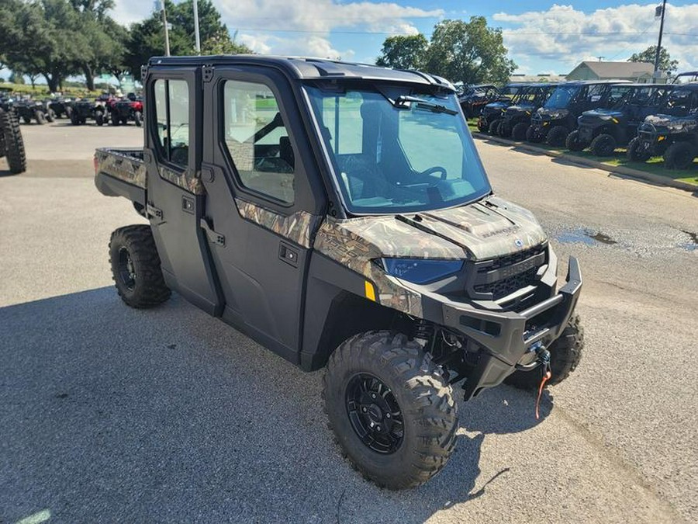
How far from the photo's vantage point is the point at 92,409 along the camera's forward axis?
3422mm

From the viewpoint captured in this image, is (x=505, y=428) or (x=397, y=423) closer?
(x=397, y=423)

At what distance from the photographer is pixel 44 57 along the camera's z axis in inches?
2026

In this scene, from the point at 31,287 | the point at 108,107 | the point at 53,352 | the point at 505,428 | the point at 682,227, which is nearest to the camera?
the point at 505,428

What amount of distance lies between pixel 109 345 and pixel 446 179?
2940 mm

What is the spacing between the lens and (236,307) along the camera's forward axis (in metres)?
3.63

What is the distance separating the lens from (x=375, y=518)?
2654 millimetres

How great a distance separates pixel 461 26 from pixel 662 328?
71.4m

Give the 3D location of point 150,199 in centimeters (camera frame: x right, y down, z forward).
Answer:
(-160, -50, 428)

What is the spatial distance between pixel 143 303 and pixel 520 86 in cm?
2155

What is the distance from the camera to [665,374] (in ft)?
13.5

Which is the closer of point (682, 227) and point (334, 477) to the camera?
point (334, 477)

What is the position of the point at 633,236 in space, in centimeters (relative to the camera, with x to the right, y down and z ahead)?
(438, -39, 820)

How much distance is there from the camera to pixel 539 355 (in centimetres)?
297

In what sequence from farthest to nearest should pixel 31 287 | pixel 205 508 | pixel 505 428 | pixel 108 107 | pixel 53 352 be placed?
pixel 108 107
pixel 31 287
pixel 53 352
pixel 505 428
pixel 205 508

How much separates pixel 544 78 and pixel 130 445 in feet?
251

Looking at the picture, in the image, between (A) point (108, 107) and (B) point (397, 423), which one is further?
(A) point (108, 107)

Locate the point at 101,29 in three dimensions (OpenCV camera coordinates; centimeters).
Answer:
(-3072, -2875, 6594)

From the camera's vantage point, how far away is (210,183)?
3.53 metres

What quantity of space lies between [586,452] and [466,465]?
76 centimetres

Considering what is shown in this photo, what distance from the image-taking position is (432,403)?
2.55 meters

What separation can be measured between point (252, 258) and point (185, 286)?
1044 millimetres

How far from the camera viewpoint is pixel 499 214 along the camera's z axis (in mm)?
3232
